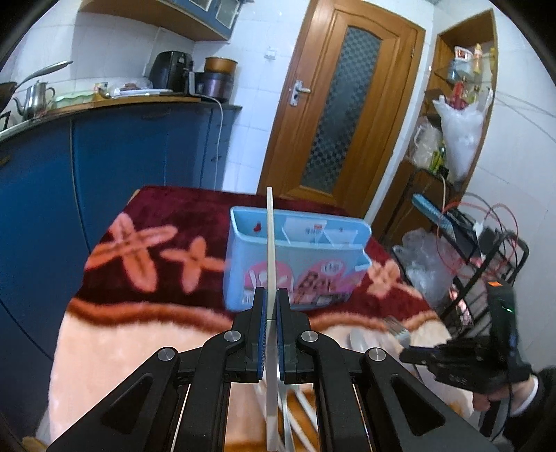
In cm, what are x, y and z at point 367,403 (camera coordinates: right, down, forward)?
(3.2, 5.6, 5.2)

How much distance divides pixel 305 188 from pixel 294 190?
7.9 centimetres

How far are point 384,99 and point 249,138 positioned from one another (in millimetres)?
1012

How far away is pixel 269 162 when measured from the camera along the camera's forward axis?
1.432 m

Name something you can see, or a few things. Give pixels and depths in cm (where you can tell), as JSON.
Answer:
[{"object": "black wire rack", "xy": [486, 264]}, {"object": "wooden alcove", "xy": [462, 87]}, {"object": "wooden door", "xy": [333, 115], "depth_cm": 120.1}, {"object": "white flat stick", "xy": [270, 243]}, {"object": "blue plastic organizer box", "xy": [295, 264], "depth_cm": 21.7}, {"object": "dark appliance", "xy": [170, 71], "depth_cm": 74.7}]

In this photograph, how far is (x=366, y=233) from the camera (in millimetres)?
287

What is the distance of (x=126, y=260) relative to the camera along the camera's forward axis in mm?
246

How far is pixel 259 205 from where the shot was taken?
1.574 ft

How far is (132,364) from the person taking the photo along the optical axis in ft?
0.482

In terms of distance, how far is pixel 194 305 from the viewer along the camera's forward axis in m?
0.235

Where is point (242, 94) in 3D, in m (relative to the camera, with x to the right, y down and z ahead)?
(-0.220, -1.022, 1.267)

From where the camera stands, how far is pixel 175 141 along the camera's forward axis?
2.693ft

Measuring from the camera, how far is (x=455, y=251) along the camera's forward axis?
1.499ft

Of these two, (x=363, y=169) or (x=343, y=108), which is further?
(x=363, y=169)

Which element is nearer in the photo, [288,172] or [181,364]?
[181,364]

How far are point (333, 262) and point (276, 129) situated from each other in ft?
4.308

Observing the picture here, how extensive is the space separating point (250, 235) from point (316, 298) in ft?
0.379

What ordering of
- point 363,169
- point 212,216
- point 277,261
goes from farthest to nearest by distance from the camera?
1. point 363,169
2. point 212,216
3. point 277,261
